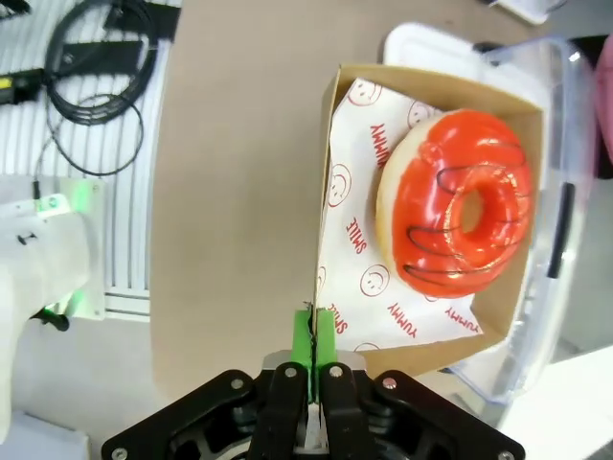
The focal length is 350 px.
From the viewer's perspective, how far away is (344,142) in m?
0.150

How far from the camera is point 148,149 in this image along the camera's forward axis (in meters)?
0.492

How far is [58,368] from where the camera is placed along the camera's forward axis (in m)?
1.241

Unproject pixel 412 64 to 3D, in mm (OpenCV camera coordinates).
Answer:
(135, -221, 393)

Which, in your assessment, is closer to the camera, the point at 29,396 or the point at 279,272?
the point at 279,272

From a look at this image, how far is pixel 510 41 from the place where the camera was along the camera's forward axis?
16.80 inches

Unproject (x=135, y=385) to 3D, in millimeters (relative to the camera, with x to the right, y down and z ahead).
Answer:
(-778, 673, 1338)

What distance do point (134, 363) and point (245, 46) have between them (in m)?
1.408

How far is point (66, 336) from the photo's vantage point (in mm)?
1226

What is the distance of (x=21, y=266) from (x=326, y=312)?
0.387 m

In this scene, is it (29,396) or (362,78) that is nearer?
(362,78)

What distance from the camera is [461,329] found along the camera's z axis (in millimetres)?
201

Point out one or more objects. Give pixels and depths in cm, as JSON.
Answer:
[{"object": "brown cardboard tray", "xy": [431, 86], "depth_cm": 15.0}, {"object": "red-glazed donut", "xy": [459, 203], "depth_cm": 13.9}]

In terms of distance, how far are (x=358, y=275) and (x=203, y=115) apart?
294 millimetres

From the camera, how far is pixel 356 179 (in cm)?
15.7

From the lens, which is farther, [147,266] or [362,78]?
[147,266]

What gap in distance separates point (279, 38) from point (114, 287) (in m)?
0.466

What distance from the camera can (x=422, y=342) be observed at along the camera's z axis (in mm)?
195
